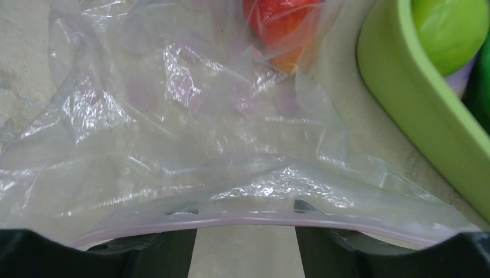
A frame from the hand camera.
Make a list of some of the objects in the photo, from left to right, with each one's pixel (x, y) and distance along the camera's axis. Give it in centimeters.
- red orange toy vegetable: [286, 28], 19.9 cm
- green plastic container: [393, 63], 17.3 cm
- green toy fruit: [451, 33], 16.4 cm

